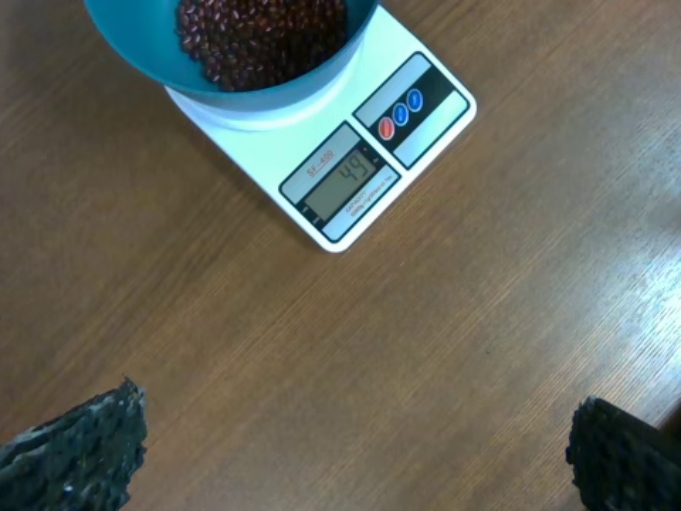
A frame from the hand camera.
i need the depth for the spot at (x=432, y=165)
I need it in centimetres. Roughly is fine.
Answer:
Measured from the camera, the spot at (x=432, y=165) is 34 centimetres away.
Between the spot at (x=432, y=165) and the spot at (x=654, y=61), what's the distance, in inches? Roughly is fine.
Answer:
A straight line from the spot at (x=432, y=165) to the spot at (x=654, y=61) would be 8 inches long.
